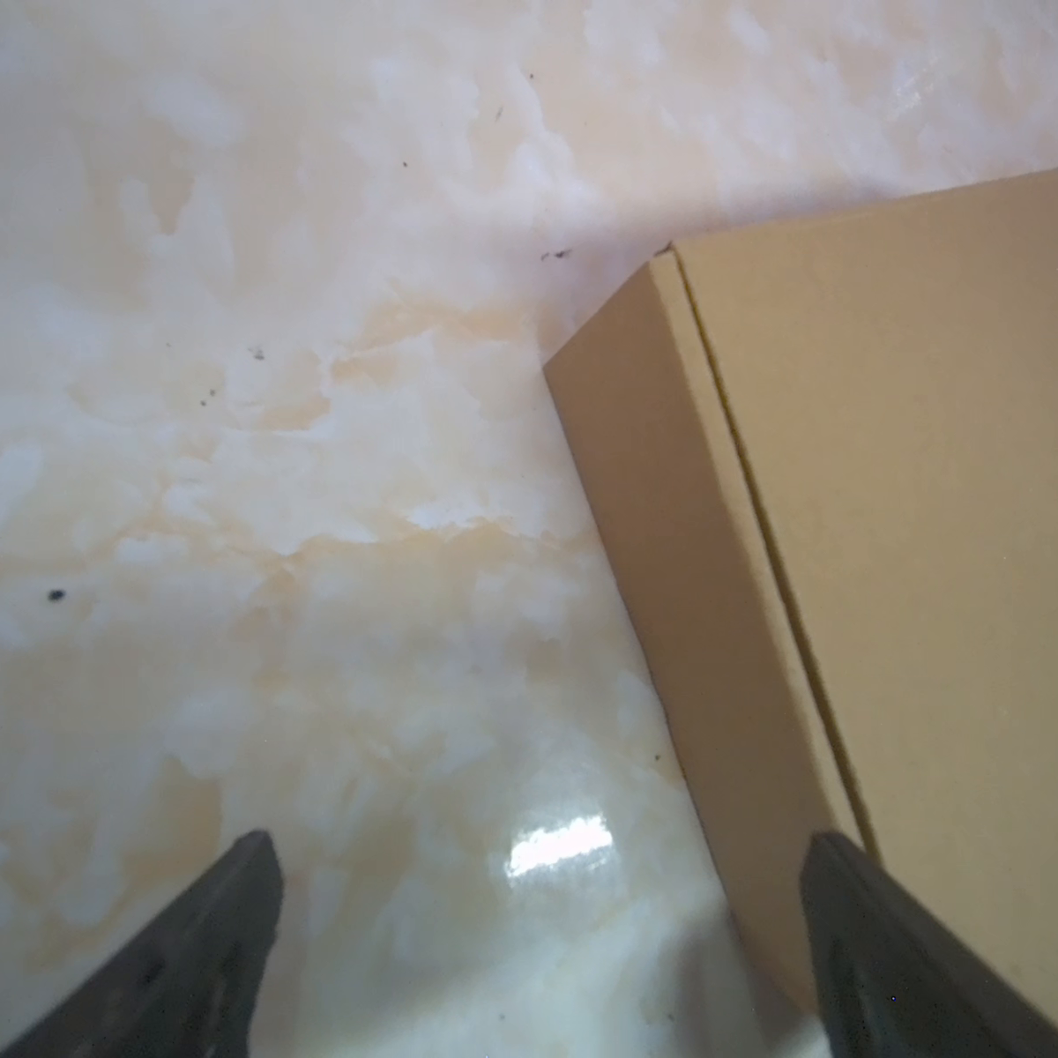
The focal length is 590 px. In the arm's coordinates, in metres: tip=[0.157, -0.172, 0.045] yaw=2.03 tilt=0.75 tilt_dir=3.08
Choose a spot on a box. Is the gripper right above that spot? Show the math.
Box: pixel (845, 398)
Going straight down, the gripper lands at: (467, 801)
Offset right in the image ≈ 0.060 m
Offset up in the image ≈ 0.077 m
Image right, in the arm's axes = (cos(yaw), sin(yaw)) = (cos(2.03), sin(2.03)) = (-0.443, 0.896)
Image up, in the arm's axes = (-sin(yaw), cos(yaw)) = (-0.896, -0.443)
Move = offset right * image right + offset up * image up = 0.060 * (-0.443, 0.896) + 0.077 * (-0.896, -0.443) = (-0.096, 0.020) m
Target = tip + move = (0.157, -0.172) + (-0.096, 0.020) = (0.061, -0.152) m
Distance to move = sqrt((-0.096)^2 + 0.020^2) = 0.098 m
Lined up (within 0.02 m)? 0.098 >= 0.02, so no
